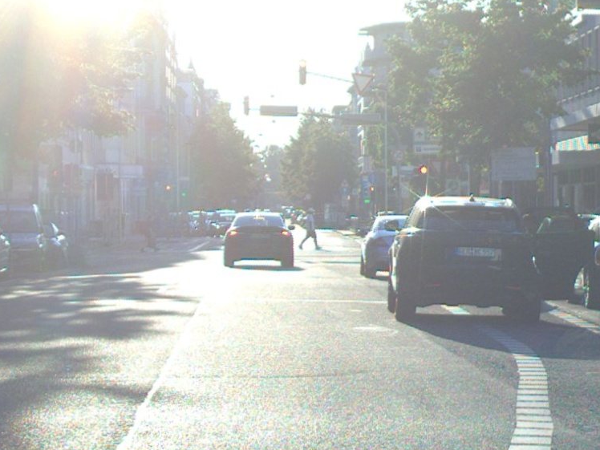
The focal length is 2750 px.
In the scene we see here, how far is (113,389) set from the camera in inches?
866

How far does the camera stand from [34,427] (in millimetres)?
18413

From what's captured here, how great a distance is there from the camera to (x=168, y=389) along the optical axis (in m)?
22.0

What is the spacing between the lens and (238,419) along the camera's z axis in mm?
19239

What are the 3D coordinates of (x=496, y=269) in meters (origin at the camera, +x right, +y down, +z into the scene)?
(2.57, 0.59, 35.77)

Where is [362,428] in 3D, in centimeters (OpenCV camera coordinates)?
(42, 135, 1837)

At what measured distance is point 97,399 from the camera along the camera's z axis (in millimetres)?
20956

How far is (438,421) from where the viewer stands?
19.4 metres

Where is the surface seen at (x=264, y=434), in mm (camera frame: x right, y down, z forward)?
(-232, 1342, 17733)

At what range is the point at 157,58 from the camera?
212 feet

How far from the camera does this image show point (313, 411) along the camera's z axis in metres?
20.1

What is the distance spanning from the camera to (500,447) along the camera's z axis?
55.5 ft
